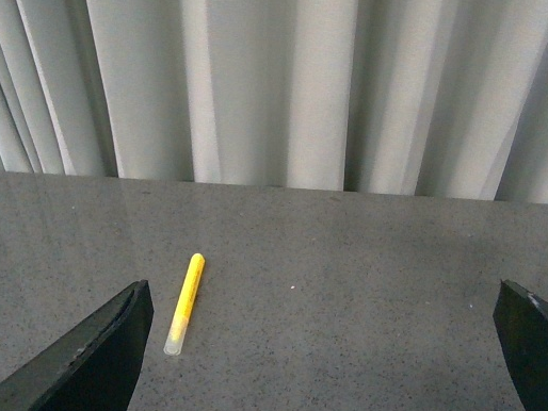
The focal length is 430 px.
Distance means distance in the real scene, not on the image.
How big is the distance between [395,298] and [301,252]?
0.126 metres

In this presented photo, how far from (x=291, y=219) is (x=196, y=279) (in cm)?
18.1

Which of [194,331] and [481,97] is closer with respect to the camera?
[194,331]

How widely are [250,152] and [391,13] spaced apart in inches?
10.87

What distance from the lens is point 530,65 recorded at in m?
0.539

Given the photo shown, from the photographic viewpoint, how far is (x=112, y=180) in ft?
2.236

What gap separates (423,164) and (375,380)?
401mm

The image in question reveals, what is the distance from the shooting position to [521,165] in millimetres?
661

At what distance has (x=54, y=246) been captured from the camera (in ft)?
1.735

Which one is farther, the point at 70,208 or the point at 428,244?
the point at 70,208

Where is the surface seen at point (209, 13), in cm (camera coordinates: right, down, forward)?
(-8.1, -24.1, 53.3)

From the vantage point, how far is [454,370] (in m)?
0.383

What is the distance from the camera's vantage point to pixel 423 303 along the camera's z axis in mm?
456

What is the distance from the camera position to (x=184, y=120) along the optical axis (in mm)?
679

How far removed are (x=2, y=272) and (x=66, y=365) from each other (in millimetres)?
501

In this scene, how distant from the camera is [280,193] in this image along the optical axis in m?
0.664

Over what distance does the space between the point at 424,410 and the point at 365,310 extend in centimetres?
11.8

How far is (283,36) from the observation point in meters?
0.581

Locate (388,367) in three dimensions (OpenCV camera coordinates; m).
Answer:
(0.104, 0.148, 0.384)

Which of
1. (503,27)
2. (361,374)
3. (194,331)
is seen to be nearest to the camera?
(361,374)

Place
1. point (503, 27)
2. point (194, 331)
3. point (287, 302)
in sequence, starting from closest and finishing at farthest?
point (194, 331) → point (287, 302) → point (503, 27)

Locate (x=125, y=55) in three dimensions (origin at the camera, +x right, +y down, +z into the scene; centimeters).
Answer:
(-20.3, -20.4, 58.1)

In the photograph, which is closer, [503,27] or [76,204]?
[503,27]
